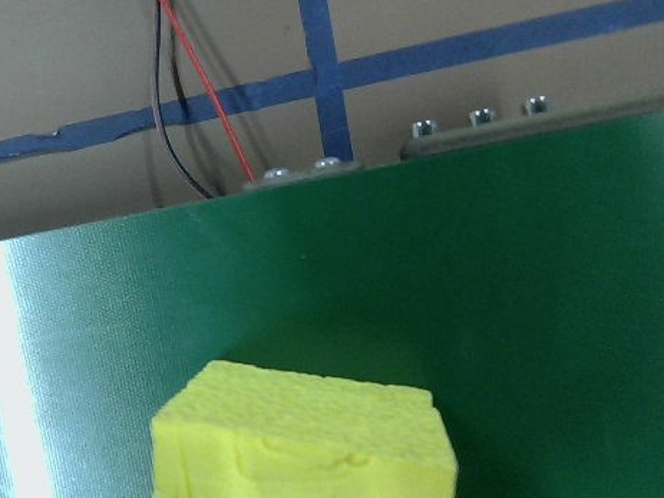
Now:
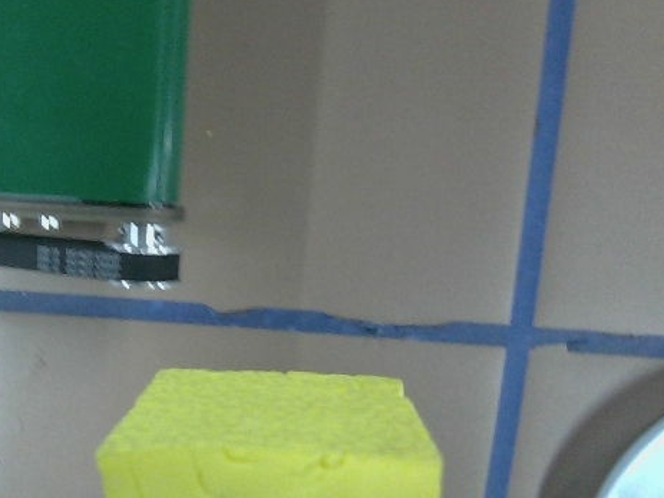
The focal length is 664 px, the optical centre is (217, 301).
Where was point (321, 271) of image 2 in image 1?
out of view
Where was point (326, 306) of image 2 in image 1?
out of view
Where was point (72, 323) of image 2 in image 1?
out of view
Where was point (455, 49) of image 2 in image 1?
out of view
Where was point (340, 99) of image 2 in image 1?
out of view
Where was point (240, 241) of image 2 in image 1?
out of view
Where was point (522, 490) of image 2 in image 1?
out of view
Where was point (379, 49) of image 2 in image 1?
out of view
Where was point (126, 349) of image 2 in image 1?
out of view
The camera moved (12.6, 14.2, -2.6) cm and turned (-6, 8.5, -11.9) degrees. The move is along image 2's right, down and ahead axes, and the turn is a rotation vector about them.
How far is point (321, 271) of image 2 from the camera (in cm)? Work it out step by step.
In image 1: out of view, so can't triangulate
Depth by eye ≈ 29.1 cm
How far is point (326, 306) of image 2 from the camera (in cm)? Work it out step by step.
In image 1: out of view, so can't triangulate
Depth by eye ≈ 29.4 cm
